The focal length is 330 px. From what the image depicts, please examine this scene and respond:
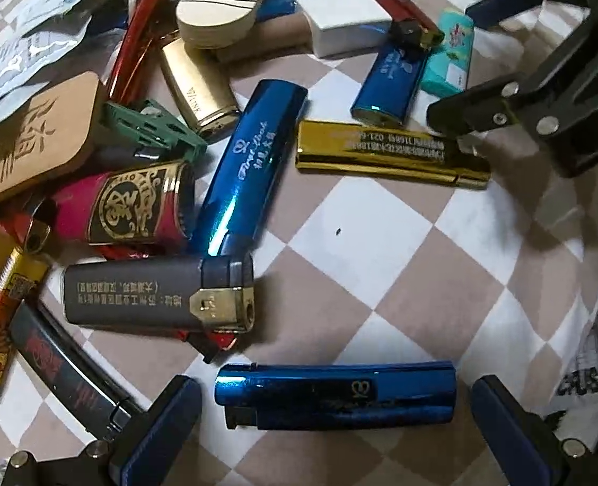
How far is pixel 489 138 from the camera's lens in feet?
0.416

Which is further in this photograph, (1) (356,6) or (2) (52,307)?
(1) (356,6)

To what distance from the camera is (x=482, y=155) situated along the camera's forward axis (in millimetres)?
124

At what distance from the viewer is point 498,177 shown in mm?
122

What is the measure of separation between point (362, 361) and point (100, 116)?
0.132 meters

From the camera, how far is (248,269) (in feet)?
0.306

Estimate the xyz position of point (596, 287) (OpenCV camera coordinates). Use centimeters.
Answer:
(15.5, 1.7, 11.7)

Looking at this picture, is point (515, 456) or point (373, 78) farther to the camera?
point (373, 78)

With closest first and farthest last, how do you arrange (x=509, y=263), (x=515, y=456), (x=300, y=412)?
(x=515, y=456) → (x=300, y=412) → (x=509, y=263)

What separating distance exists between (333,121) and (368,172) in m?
0.028

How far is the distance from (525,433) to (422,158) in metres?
0.100

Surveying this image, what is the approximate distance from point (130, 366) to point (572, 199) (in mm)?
215

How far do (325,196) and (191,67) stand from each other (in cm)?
8.7

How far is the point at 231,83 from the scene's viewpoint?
132 mm

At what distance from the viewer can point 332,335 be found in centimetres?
10.6

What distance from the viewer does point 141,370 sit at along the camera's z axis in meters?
0.104

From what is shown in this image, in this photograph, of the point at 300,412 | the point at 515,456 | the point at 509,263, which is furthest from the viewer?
the point at 509,263

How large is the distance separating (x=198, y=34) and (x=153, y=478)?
156 mm

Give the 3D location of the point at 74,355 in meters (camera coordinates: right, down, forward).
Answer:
(-0.090, 0.040, 0.101)

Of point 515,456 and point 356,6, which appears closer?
point 515,456

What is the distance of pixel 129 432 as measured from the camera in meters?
0.071

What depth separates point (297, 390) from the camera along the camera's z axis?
94 mm

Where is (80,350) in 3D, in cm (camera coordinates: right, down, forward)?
(-8.9, 3.9, 10.4)
